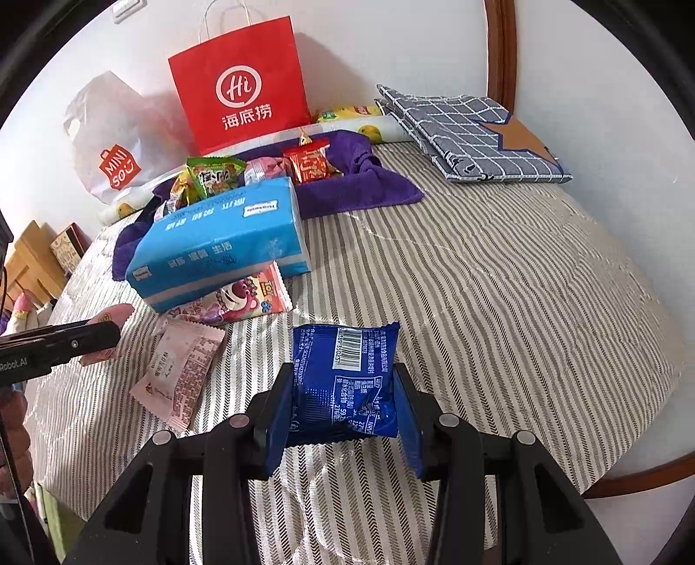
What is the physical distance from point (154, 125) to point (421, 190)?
19.72 inches

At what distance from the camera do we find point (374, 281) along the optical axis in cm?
20.4

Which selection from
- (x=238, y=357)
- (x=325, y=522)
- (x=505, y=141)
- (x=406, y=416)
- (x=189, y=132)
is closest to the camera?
(x=406, y=416)

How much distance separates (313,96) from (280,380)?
590mm

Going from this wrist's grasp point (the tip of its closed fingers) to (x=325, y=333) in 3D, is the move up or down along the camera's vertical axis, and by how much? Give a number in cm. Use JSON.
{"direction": "up", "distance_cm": 2.1}

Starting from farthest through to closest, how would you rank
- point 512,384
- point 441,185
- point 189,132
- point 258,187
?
point 189,132 > point 441,185 > point 258,187 > point 512,384

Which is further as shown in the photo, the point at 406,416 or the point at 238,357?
the point at 238,357

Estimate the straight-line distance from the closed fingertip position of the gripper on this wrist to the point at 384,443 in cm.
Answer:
4.6

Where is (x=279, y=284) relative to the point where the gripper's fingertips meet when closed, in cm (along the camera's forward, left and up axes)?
(6.5, 4.8, 4.9)

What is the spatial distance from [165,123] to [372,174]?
463 mm

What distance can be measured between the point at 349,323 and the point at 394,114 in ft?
1.372

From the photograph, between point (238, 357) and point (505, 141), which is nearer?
point (238, 357)

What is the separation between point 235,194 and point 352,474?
0.749 feet

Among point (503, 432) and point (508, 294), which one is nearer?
point (503, 432)

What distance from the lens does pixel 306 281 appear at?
0.696 feet

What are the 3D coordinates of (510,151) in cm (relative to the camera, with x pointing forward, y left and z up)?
(31.4, -26.4, 23.9)

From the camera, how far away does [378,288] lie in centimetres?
19.9

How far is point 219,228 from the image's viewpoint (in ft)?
0.588

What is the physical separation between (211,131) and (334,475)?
547 millimetres

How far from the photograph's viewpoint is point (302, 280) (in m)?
0.214

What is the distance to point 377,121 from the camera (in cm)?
38.8

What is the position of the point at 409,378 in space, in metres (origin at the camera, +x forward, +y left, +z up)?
(0.102, -0.026, -0.030)

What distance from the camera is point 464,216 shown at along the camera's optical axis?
251mm

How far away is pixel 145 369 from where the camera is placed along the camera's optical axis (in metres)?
0.175

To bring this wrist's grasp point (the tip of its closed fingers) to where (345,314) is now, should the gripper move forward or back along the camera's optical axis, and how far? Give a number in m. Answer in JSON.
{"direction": "forward", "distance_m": 0.058}

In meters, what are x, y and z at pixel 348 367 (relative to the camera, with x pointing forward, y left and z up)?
(0.113, -0.002, -0.028)

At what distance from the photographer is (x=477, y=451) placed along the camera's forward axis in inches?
2.39
